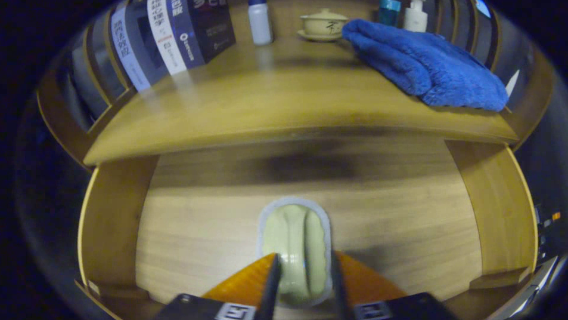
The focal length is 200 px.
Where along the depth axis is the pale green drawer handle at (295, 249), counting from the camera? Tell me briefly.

Estimated at 14.3 cm.

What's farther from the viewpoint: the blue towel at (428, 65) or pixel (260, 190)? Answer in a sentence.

The more distant is pixel (260, 190).

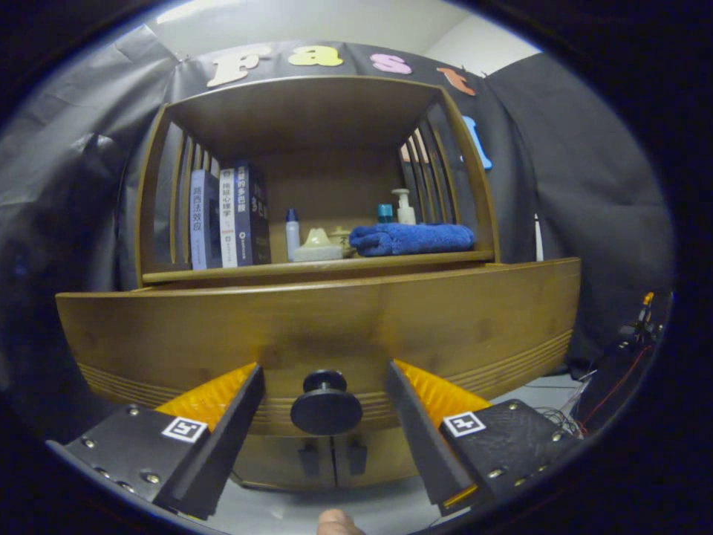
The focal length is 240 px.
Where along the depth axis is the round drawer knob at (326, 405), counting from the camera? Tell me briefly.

Estimated at 10.7 cm.

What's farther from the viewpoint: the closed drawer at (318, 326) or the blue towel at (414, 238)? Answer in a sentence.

The more distant is the blue towel.

